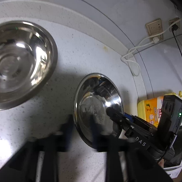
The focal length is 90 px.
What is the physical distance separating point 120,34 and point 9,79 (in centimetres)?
34.5

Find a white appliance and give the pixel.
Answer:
(181, 139)

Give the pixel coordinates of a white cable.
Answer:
(137, 47)

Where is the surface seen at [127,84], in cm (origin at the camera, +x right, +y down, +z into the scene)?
(14.7, -2.7, 32.2)

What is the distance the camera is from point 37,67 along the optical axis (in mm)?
100

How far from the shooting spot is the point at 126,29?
0.23m

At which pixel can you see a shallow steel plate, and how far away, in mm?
[93, 106], 153 mm

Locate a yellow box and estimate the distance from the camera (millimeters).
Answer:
[151,110], 294 millimeters

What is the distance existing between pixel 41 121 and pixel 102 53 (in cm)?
23.5

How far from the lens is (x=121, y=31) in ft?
0.78

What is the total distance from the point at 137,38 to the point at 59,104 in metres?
0.39

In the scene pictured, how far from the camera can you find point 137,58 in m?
0.40

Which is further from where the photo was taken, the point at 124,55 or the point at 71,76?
the point at 124,55

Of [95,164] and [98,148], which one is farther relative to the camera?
[95,164]

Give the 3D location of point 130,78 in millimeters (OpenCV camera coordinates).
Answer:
(185, -57, 373)

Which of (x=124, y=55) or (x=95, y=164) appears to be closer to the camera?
(x=95, y=164)

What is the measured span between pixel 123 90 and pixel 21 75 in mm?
278

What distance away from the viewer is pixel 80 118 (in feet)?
0.42

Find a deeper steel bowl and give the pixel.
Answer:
(10,63)

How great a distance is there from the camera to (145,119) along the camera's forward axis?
1.013 ft

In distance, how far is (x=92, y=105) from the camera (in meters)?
0.15

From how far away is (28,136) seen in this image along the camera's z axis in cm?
7.1
